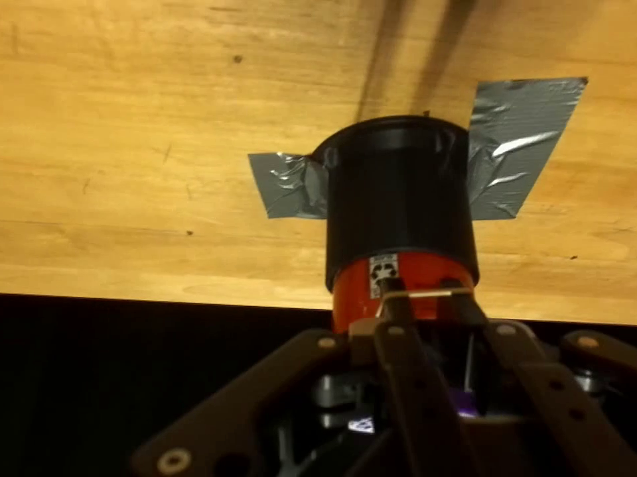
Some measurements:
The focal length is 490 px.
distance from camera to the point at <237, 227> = 34.6 centimeters
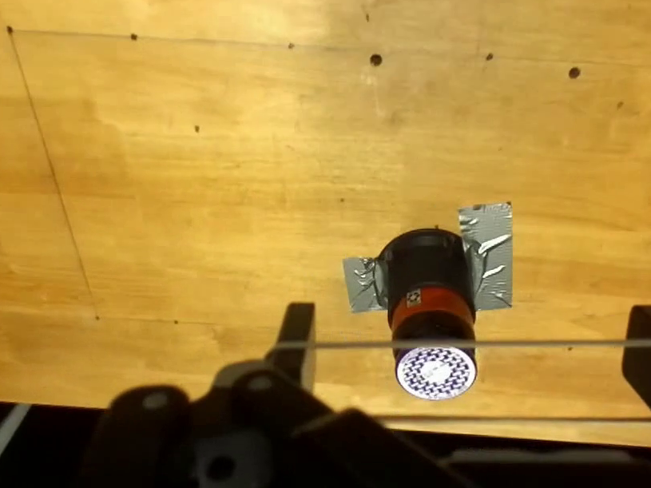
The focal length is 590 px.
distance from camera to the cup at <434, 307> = 47.9 centimeters
